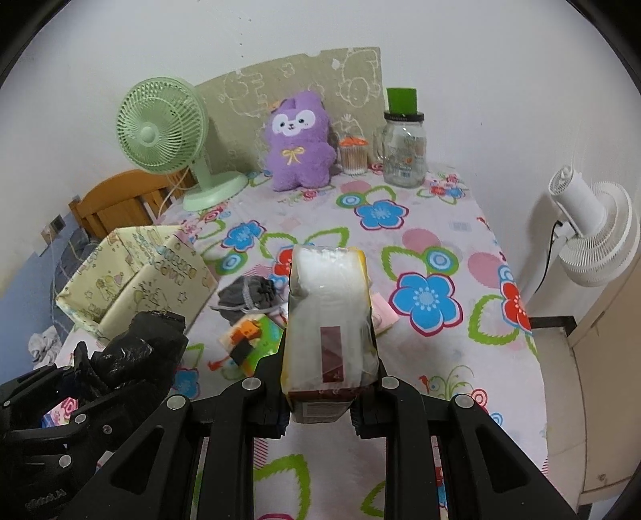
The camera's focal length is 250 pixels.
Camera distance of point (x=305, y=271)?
9.2 cm
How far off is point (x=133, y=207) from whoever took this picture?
73.3 cm
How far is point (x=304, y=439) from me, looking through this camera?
16.4 cm
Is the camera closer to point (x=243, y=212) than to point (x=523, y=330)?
nope
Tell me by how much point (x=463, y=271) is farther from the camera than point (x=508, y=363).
8.9 cm
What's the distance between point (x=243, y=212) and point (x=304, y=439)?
39.2 cm
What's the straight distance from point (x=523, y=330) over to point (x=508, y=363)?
4.8 cm
